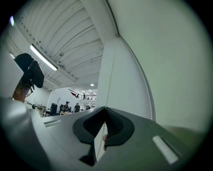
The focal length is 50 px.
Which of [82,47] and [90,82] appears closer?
[82,47]

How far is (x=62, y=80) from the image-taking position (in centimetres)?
219.5

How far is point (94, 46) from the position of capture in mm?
932

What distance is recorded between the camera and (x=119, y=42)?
39.7 cm

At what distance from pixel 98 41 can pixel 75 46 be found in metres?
0.55

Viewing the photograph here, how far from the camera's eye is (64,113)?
2120 millimetres

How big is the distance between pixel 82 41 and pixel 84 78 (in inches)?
54.98

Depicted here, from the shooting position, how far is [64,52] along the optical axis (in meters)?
1.00

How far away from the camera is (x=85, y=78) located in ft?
6.38

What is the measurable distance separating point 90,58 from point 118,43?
1.03 m

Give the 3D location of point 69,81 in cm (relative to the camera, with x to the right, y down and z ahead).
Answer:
(-180.9, -9.6, 215.1)

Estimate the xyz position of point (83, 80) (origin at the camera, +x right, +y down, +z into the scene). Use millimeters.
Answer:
(-921, -149, 1957)

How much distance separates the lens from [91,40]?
808 mm

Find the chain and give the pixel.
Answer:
(112,65)

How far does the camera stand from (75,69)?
1.57 m

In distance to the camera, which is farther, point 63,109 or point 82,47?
point 63,109

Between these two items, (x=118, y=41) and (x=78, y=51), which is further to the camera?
(x=78, y=51)

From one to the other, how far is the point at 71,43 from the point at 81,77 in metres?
1.37

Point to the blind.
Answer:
[169,73]
